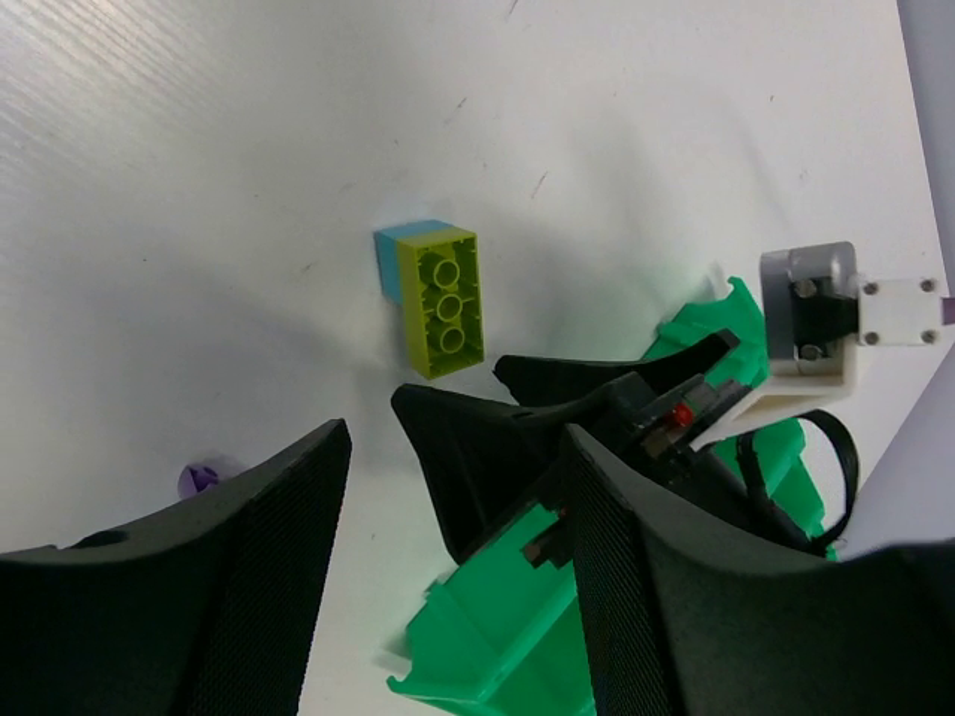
Distance from the fingertips to the yellow-green lego: 12.9 cm.
